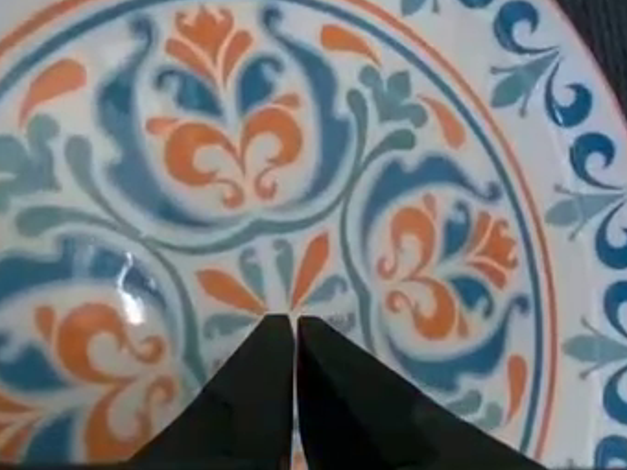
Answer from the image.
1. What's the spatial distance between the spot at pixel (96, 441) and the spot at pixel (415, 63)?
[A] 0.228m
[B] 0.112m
[B]
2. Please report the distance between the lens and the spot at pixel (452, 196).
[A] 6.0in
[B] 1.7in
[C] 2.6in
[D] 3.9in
[A]
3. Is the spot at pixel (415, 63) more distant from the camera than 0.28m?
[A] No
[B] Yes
[A]
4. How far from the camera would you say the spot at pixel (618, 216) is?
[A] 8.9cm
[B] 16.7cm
[B]
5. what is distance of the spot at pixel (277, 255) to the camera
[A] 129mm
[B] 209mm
[A]
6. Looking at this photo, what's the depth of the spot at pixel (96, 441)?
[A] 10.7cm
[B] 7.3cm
[A]
